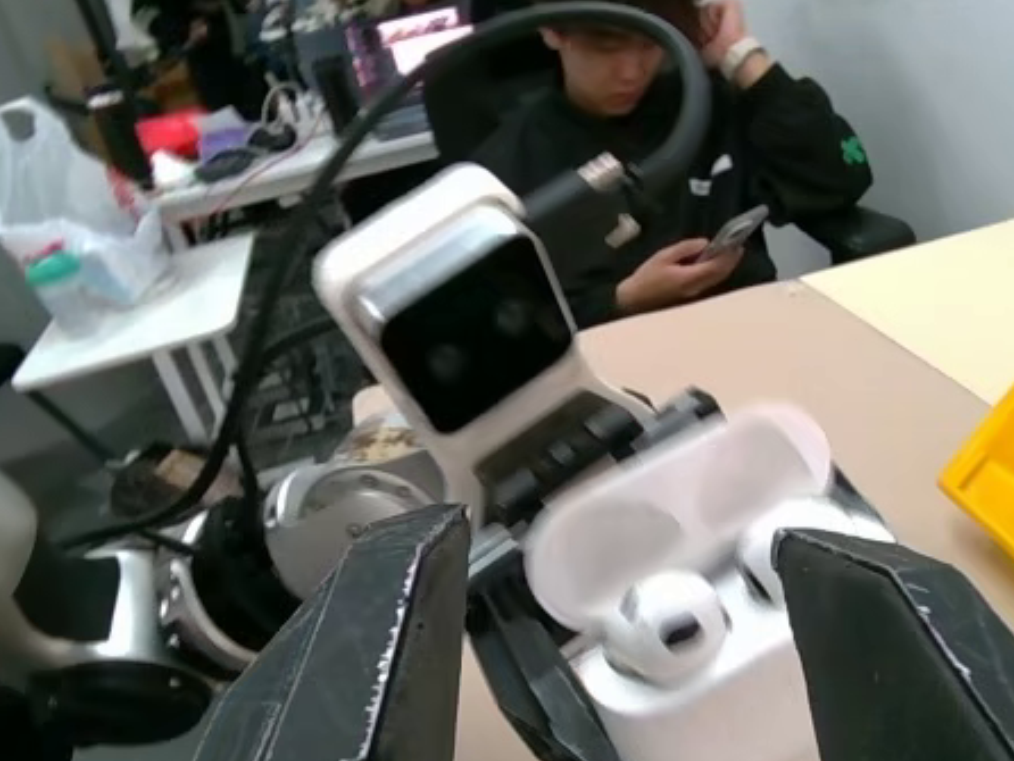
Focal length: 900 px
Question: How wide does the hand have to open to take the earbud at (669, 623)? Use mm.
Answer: 20

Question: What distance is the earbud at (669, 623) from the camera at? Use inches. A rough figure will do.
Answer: 5

